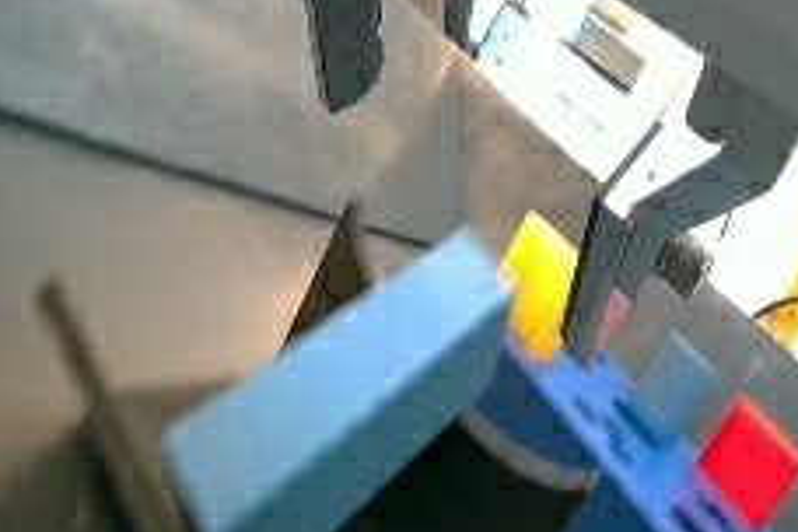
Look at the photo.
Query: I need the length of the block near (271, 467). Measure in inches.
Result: 3.8
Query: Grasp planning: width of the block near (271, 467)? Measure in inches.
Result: 1.8
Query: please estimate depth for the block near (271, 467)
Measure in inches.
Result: 4.9
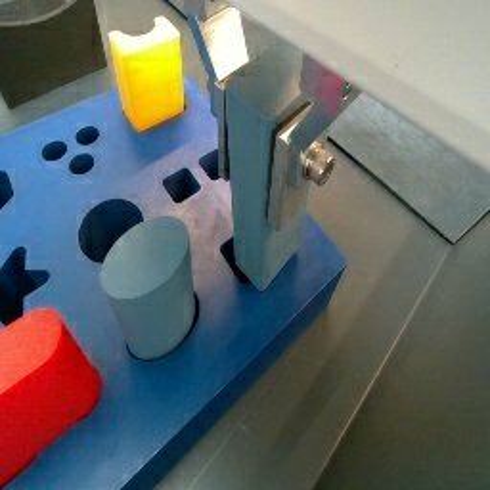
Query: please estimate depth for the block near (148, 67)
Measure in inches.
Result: 9.1
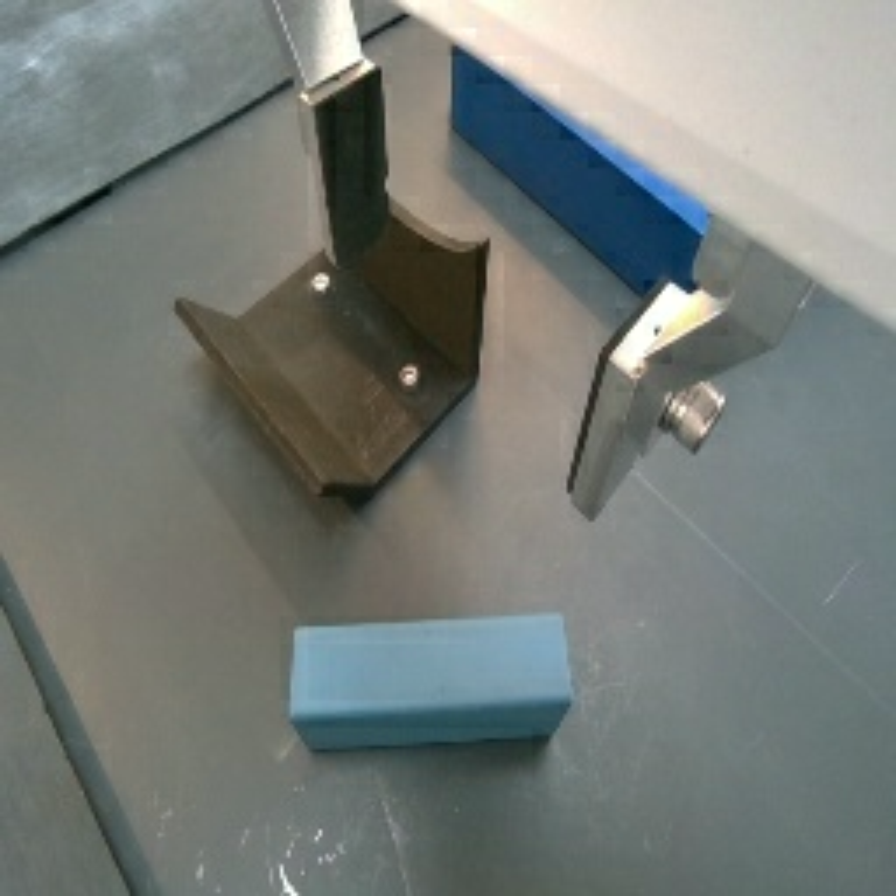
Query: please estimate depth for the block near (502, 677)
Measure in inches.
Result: 7.7
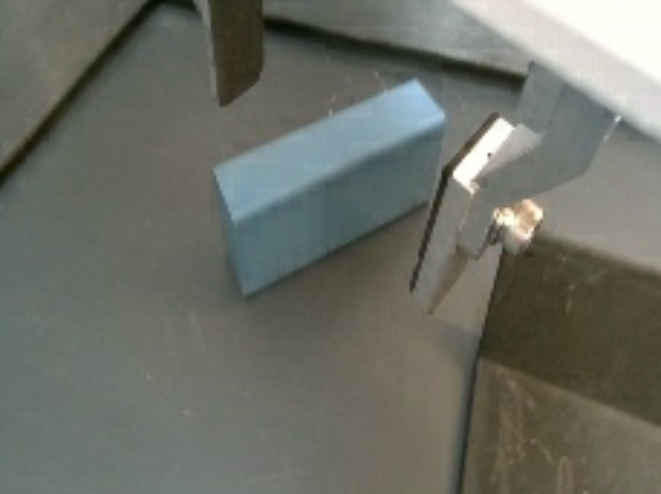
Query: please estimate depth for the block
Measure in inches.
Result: 7.1
